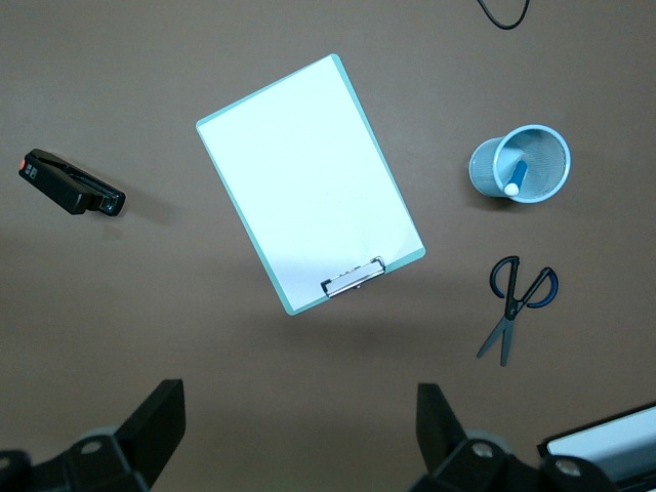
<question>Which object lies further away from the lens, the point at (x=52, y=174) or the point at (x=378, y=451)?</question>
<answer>The point at (x=378, y=451).</answer>
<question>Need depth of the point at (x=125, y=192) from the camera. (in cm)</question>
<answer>Roughly 57.4 centimetres.</answer>
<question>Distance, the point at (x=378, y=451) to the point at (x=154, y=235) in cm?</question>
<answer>Roughly 47.2 centimetres.</answer>
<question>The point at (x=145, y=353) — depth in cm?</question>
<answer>Roughly 60.4 centimetres.</answer>
